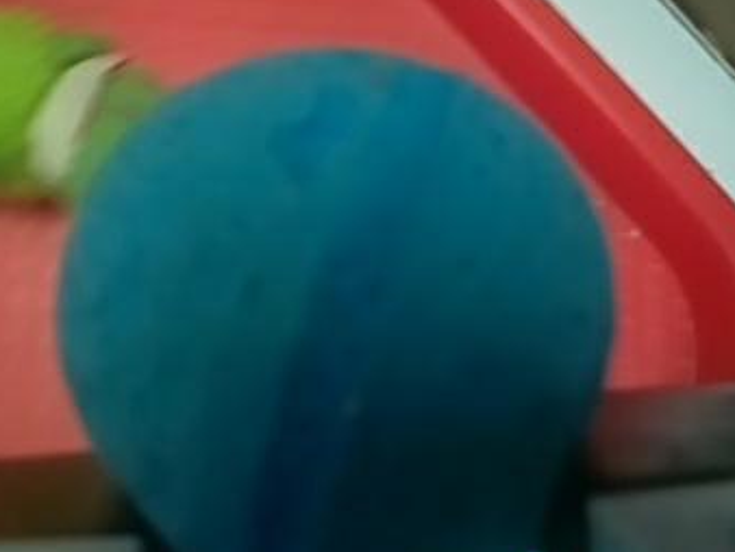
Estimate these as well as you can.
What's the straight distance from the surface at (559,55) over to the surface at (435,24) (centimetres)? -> 4 cm
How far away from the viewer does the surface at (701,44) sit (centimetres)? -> 19 cm
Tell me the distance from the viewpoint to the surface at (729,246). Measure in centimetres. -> 17 cm
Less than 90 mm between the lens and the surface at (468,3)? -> No
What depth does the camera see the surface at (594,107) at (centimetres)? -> 17 cm
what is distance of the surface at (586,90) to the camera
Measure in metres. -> 0.17 m
